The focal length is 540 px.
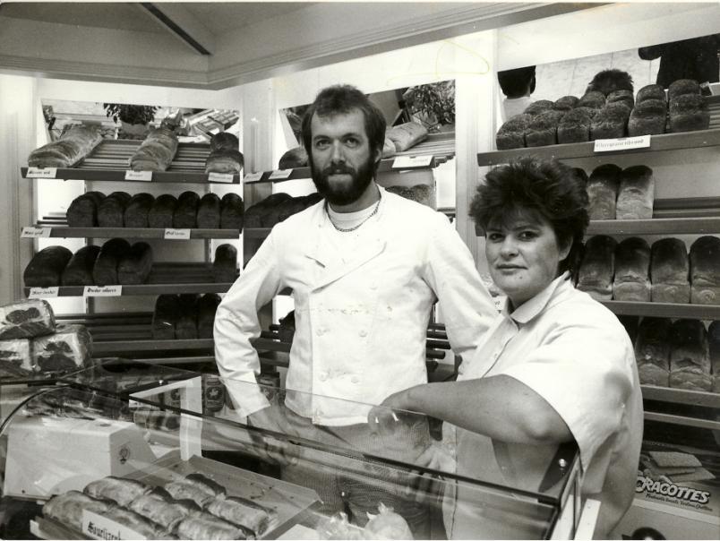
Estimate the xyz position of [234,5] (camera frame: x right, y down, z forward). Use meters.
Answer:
(-0.60, -1.27, 2.59)

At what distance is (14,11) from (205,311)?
1.86 m

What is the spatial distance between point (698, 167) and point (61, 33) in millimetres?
3231

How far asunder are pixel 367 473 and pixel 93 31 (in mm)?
2964

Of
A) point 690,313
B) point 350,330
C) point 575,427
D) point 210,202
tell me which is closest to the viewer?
point 575,427

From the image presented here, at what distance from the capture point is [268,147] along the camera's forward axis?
11.6ft

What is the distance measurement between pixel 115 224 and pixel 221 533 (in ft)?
8.54

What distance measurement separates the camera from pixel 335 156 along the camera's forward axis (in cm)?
169

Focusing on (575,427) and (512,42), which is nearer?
(575,427)

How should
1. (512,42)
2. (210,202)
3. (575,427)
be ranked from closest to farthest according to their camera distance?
(575,427) < (512,42) < (210,202)

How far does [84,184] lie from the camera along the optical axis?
11.3 feet

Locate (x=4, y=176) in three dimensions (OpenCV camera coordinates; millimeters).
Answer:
(-2132, -566, 3234)

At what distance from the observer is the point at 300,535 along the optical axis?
91 centimetres

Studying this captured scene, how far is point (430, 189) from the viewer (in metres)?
2.82

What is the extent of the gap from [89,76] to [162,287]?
4.04ft

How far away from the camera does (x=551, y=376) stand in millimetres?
828

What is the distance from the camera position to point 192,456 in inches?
44.6

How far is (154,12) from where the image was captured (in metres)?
2.44

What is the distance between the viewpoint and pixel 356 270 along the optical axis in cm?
168

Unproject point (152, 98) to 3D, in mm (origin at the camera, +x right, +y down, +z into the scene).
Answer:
(-1362, -1127, 3547)

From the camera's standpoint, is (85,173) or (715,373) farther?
(85,173)

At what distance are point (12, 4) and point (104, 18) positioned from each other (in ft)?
1.43

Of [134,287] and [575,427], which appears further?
[134,287]
